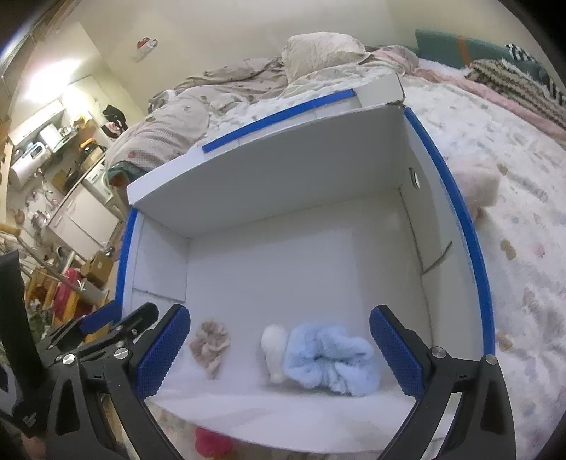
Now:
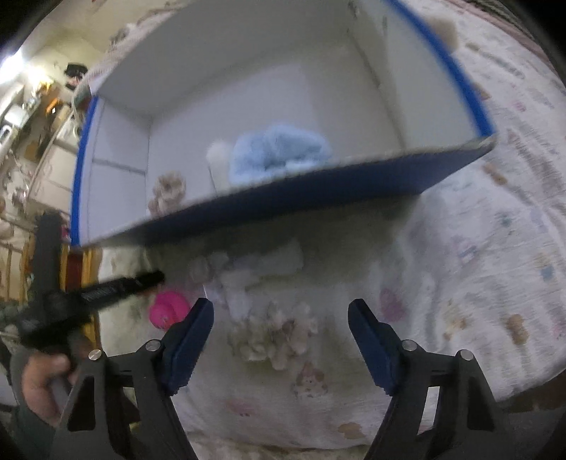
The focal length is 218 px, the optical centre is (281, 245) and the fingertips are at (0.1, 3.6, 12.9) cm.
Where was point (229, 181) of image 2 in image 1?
[282, 370]
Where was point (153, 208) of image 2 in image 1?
[195, 350]
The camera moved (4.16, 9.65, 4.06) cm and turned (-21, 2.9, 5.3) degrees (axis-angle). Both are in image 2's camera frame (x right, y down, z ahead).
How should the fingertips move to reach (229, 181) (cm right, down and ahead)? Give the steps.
Same point in image 1: (282, 370)
Lens distortion: too large to triangulate
Depth ≈ 17.1 cm
Right of the camera ≈ -4.3 cm
Down from the camera ≈ -5.3 cm
From the fingertips = (right, down, depth) − fingertips = (-4.3, -5.3, 17.1) − (0.1, 3.6, 12.9) = (-4.4, -8.9, 4.2) cm
Would the fingertips close on that exact spot? no
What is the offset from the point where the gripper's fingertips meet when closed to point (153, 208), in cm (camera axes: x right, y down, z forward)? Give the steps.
Same point in image 1: (195, 350)
Lens distortion: too large to triangulate
Depth ≈ 23.8 cm
Right of the camera ≈ -16.1 cm
Down from the camera ≈ -4.6 cm
From the fingertips = (right, down, depth) − fingertips = (-16.1, -4.6, 23.8) − (0.1, 3.6, 12.9) = (-16.2, -8.2, 10.9) cm
Would the fingertips close on that exact spot? no
